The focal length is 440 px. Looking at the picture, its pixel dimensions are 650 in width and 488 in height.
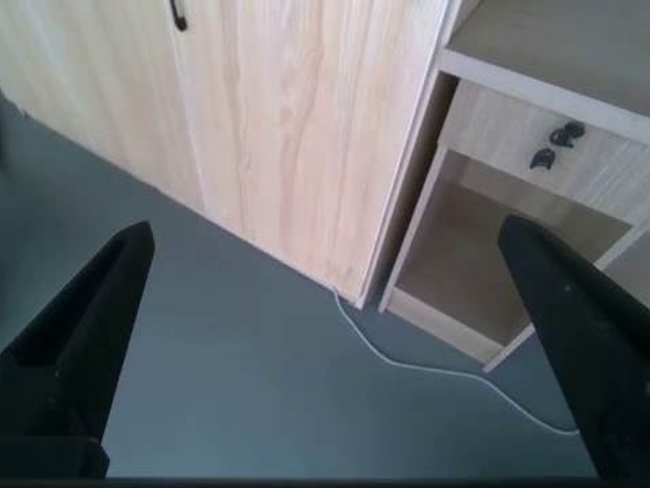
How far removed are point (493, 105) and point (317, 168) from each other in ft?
1.032

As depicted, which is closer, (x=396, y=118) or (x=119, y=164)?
(x=396, y=118)

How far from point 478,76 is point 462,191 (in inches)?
26.19

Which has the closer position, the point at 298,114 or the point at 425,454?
the point at 298,114

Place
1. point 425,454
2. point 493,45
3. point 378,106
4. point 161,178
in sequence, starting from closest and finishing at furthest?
point 493,45 < point 378,106 < point 425,454 < point 161,178

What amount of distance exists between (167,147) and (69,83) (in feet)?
0.996

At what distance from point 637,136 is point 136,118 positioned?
0.908 metres

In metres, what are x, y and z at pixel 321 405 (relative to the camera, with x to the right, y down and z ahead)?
(-0.007, 0.358, 0.971)

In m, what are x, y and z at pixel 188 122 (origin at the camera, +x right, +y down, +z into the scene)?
(-0.276, -0.245, 0.885)

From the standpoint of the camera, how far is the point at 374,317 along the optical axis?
3.655ft

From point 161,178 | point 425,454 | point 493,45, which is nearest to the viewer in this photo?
point 493,45

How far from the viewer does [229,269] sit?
1154 mm

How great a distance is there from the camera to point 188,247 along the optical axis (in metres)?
1.179

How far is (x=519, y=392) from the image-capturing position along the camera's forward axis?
3.429 feet

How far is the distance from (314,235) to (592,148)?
1.709 feet

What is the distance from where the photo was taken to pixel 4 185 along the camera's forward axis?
120.9cm

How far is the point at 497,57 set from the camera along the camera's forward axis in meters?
0.537

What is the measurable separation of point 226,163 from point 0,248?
2.271ft

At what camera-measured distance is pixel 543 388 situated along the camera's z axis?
105.6 centimetres

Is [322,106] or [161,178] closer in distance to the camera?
[322,106]

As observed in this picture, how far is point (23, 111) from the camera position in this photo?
4.263 feet

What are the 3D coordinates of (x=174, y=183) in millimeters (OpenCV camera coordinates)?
(-380, -150, 1094)

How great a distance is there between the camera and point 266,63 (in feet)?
2.232
